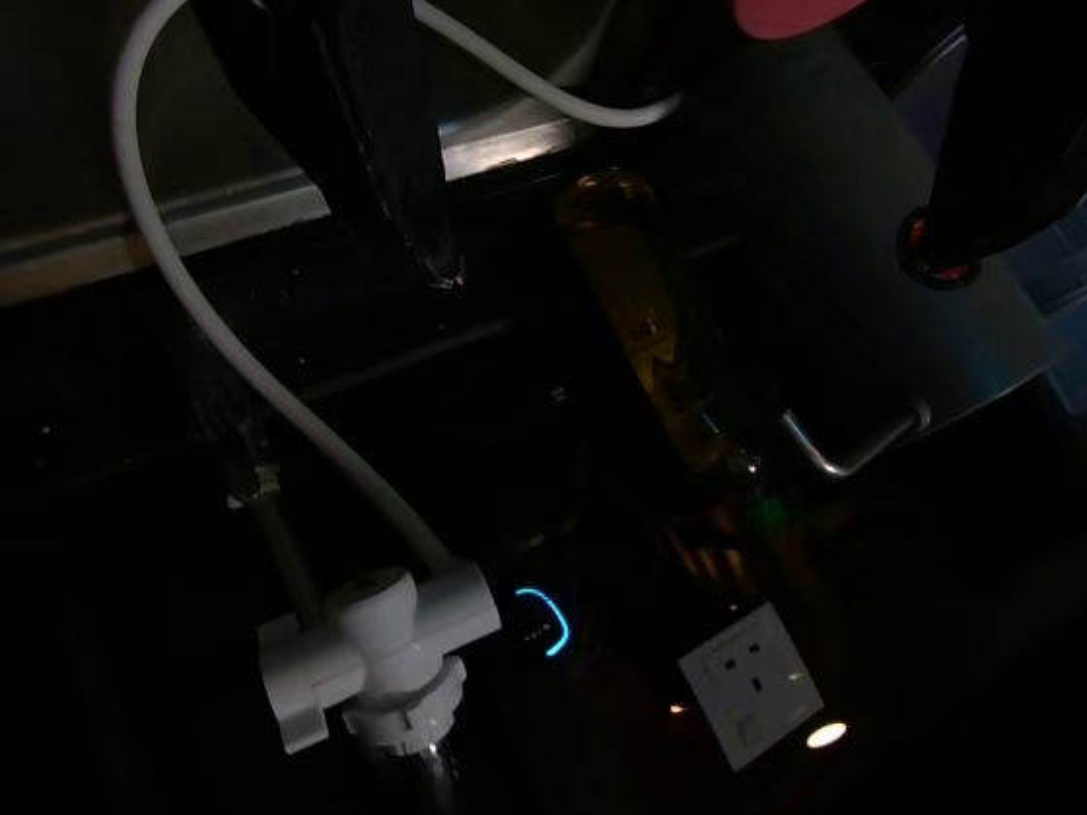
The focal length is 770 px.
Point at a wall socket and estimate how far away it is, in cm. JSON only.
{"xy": [749, 679], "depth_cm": 52.0}
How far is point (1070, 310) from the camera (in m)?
0.562
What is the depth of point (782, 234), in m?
0.438
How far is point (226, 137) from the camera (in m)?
0.421
